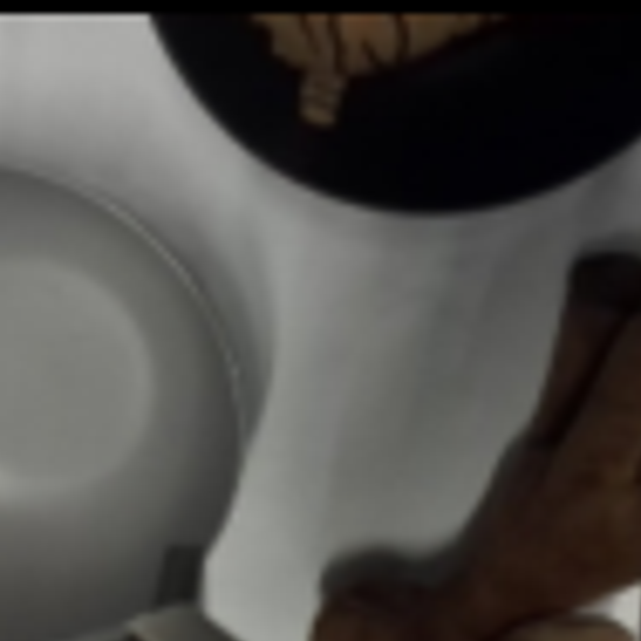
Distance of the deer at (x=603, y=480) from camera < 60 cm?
yes
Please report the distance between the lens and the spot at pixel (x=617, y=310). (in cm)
Depth: 28 cm.
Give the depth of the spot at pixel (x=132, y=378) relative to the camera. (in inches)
Roughly 13 in from the viewpoint.
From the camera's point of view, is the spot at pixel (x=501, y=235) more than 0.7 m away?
no
